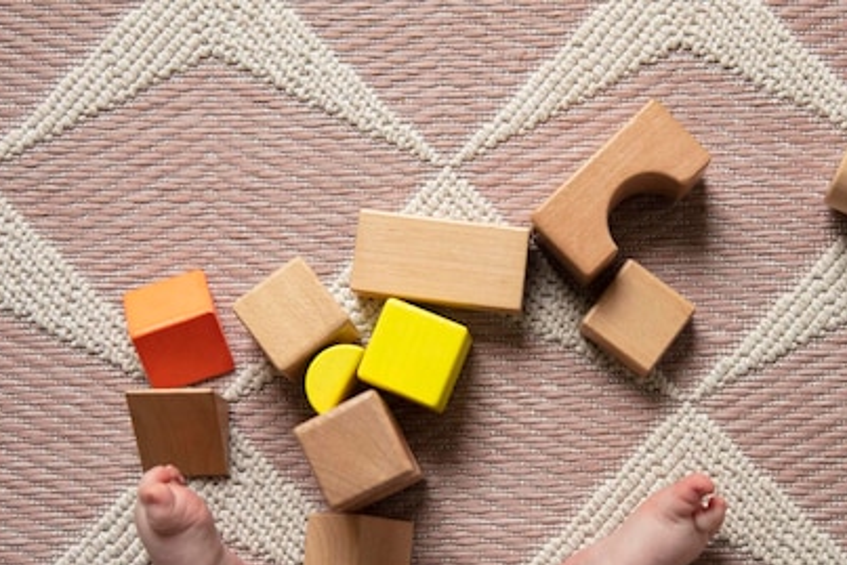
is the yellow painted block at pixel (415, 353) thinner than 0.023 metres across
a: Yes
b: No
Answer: b
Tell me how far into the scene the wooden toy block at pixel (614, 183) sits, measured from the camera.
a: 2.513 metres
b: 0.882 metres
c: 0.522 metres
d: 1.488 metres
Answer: b
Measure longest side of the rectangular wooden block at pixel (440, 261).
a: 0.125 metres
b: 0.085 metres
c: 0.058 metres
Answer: b
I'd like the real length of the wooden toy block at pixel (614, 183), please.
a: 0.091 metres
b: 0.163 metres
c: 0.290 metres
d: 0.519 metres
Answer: a
